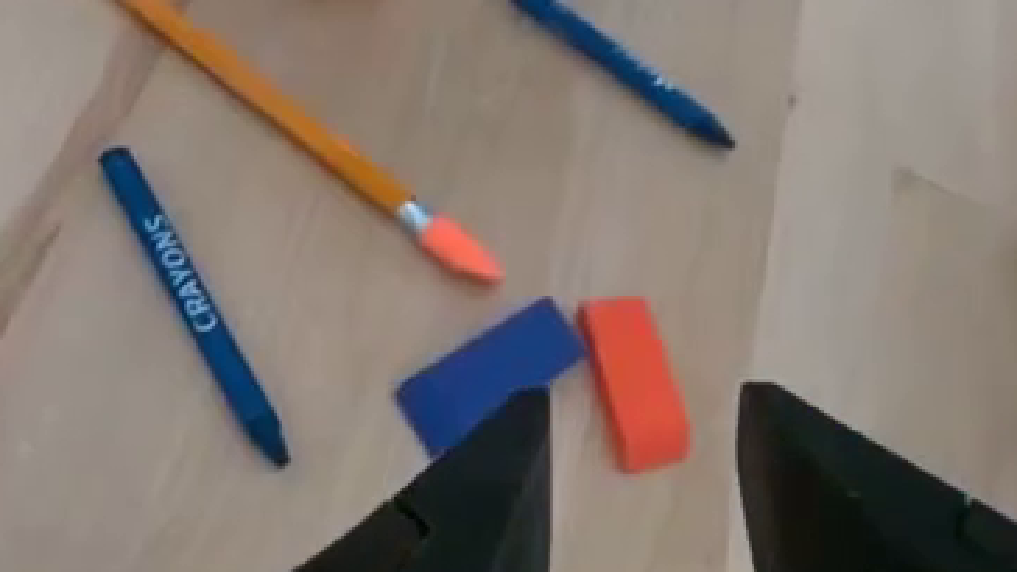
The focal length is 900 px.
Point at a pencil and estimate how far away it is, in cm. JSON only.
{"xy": [448, 244], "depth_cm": 24.1}
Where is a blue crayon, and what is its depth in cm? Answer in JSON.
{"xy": [155, 232], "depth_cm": 21.5}
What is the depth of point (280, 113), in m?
0.241
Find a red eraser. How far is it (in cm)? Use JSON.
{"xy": [641, 392], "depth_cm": 24.6}
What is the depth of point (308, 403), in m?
0.219
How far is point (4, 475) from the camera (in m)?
0.190
